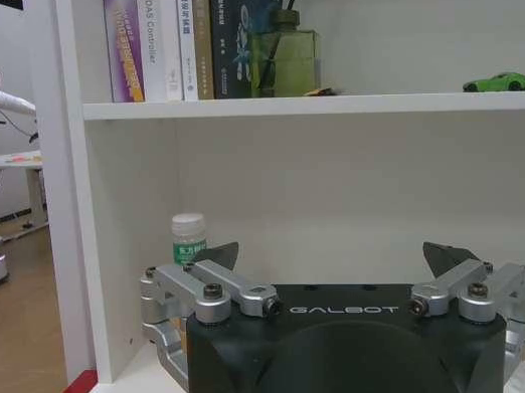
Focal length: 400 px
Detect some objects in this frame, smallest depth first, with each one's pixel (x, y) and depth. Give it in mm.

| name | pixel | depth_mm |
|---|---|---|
| white plastic bottle | [188, 229] | 477 |
| green glass bottle | [285, 60] | 522 |

